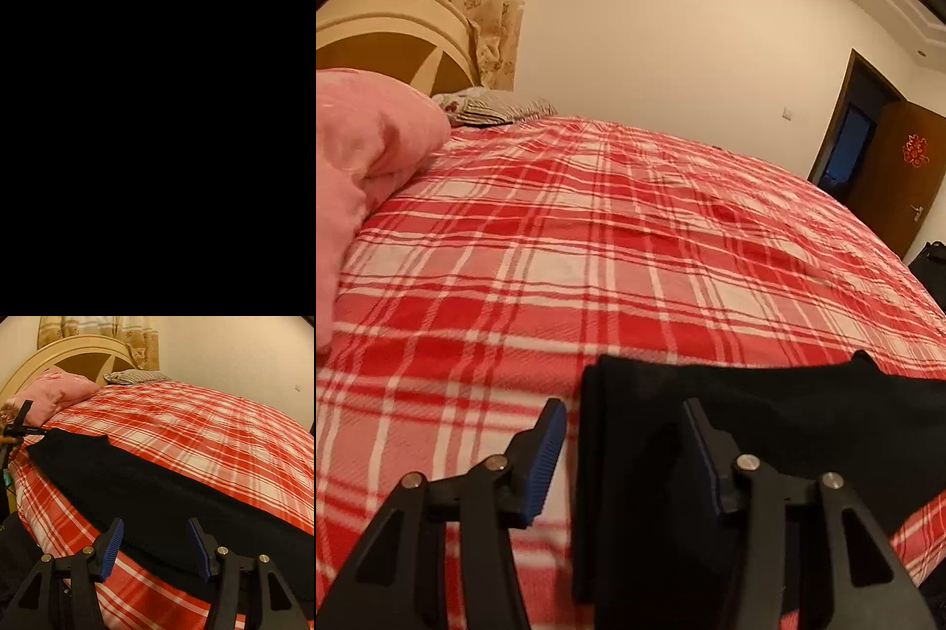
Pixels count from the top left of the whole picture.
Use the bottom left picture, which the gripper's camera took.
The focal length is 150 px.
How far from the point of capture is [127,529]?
0.19 m

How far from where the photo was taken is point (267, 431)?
0.49 m

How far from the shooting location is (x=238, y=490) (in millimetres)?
243

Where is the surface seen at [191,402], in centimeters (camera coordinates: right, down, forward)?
(17.0, -35.1, 66.3)

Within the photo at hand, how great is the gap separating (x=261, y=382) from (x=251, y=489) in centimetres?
216.2

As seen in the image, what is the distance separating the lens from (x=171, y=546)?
0.539ft

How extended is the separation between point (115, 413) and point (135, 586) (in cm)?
54.7

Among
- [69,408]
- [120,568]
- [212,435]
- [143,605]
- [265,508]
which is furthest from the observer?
[69,408]

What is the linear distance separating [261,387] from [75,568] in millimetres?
2408

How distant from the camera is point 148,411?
1.743 ft

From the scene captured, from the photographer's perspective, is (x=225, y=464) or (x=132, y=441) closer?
(x=225, y=464)

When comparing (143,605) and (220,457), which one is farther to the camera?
(220,457)

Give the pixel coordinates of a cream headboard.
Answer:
[75,352]

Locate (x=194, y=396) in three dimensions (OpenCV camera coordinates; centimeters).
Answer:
(23.0, -46.6, 79.4)

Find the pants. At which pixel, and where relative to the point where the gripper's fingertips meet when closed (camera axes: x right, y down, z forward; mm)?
(153, 490), offset (-5, -17, 108)

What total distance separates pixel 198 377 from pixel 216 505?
206.7cm

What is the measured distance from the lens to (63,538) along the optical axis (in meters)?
0.18

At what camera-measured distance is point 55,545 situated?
0.17 metres

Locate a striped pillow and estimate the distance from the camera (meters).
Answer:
(136,376), 1.103 meters

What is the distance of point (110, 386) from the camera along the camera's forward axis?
3.459 ft
